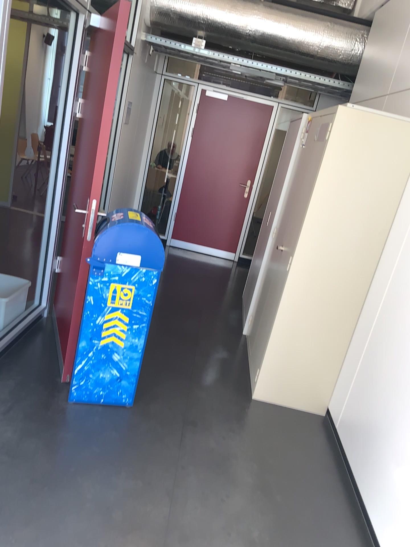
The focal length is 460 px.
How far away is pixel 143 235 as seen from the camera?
2367 mm

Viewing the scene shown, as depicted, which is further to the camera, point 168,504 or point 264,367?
point 264,367

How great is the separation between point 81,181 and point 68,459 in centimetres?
149

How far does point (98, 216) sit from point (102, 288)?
1.27 ft

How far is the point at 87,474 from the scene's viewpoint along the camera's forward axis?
211 centimetres

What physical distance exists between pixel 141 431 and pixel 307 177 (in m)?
1.79

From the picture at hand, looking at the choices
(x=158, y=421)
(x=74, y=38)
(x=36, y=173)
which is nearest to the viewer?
(x=158, y=421)

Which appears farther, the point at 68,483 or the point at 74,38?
the point at 74,38

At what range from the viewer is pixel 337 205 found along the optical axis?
269cm

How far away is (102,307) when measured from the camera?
7.99 feet

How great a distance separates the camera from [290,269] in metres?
2.83

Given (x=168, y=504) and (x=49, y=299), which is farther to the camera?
(x=49, y=299)

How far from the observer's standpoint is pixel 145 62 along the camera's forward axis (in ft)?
16.0

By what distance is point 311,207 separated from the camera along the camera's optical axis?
106 inches

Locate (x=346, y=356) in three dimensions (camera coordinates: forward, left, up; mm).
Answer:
(2896, -887, -538)

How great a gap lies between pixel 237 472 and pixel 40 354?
1.47m

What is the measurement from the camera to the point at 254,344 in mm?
3576

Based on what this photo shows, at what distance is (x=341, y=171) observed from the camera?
2.62 metres

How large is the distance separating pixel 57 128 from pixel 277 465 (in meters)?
2.50

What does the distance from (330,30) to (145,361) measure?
354 centimetres

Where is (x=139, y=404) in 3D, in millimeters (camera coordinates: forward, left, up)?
(2711, 398, -782)

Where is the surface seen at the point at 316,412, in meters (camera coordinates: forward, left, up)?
(3.06, -0.74, -0.94)

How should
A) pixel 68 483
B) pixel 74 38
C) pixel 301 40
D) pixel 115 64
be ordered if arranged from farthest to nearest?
pixel 301 40 > pixel 74 38 > pixel 115 64 > pixel 68 483
